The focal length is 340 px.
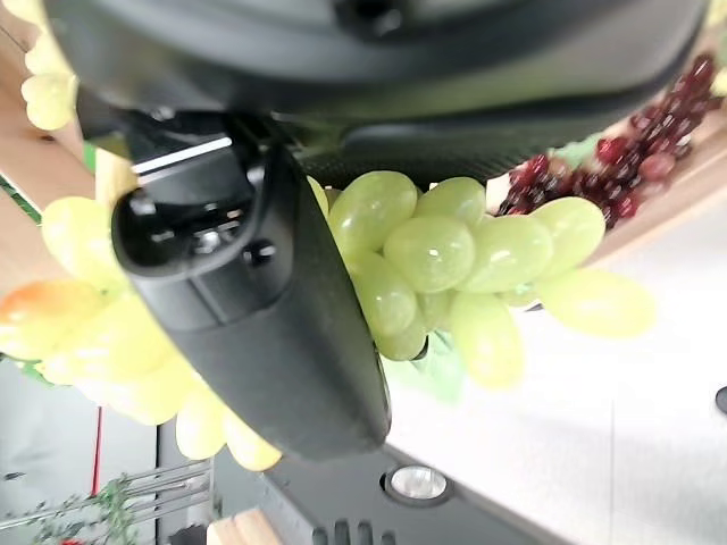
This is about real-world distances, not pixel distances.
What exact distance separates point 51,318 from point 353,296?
0.083 metres

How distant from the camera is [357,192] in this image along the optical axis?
95mm

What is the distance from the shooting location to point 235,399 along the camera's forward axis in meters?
0.066

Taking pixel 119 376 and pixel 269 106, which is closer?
pixel 269 106

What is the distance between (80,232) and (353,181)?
7.9 cm

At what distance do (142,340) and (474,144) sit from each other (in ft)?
0.324

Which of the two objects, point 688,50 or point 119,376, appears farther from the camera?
point 119,376

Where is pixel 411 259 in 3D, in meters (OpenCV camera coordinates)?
(0.013, -0.006, 0.091)

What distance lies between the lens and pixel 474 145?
6.3 cm

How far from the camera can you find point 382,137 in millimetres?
61

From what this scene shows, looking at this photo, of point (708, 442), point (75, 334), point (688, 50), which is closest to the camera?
point (688, 50)

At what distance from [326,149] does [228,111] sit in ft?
0.079

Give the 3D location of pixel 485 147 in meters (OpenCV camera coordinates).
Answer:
(0.023, -0.025, 0.064)

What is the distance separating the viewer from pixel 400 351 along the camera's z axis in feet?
0.324

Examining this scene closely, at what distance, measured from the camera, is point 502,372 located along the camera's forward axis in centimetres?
10.4

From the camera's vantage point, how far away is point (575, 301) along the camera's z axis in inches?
4.20

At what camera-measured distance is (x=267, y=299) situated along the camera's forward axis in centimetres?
5.4

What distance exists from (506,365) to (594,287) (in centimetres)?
3.6

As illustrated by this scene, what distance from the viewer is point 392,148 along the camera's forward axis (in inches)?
2.65

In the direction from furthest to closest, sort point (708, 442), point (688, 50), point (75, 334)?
point (708, 442) → point (75, 334) → point (688, 50)

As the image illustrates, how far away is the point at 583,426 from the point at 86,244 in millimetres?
853

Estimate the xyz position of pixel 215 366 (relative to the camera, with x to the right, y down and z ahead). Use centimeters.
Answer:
(-2.5, 1.4, 5.9)

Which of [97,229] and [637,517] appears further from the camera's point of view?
[637,517]
